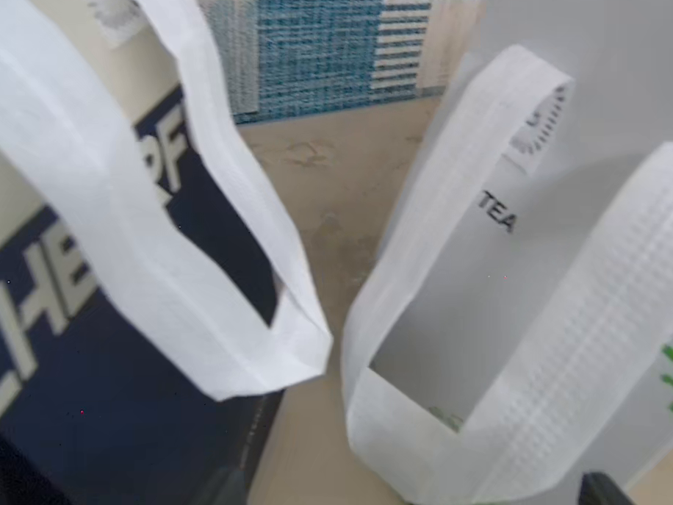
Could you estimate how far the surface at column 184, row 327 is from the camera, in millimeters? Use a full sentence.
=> From where the picture was taken, the surface at column 184, row 327 is about 121 mm away.
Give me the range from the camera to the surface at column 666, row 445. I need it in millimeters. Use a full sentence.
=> Seen from the camera, the surface at column 666, row 445 lies at a depth of 125 mm.
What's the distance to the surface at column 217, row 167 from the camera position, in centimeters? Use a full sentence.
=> Looking through the camera, the surface at column 217, row 167 is about 15.0 cm away.
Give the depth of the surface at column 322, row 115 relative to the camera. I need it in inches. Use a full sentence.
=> Measured from the camera, the surface at column 322, row 115 is 21.0 in away.
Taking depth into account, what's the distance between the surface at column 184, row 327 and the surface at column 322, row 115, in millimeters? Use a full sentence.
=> The direct distance between the surface at column 184, row 327 and the surface at column 322, row 115 works out to 442 mm.
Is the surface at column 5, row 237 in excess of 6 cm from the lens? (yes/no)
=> Yes.
